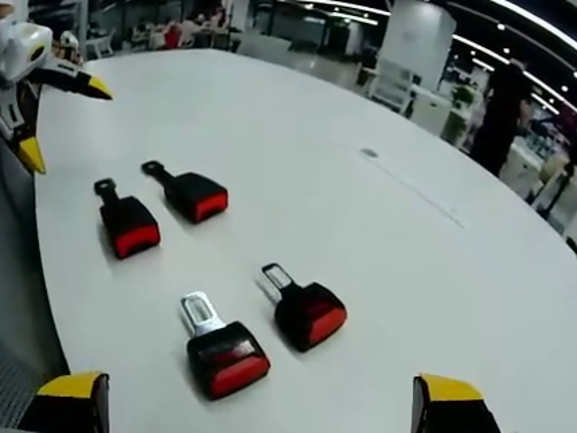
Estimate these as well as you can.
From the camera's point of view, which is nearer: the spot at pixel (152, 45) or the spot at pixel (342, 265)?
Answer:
the spot at pixel (342, 265)
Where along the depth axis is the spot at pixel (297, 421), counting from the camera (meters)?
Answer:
approx. 0.174 m
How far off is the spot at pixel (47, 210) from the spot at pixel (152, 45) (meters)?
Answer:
approx. 5.469 m
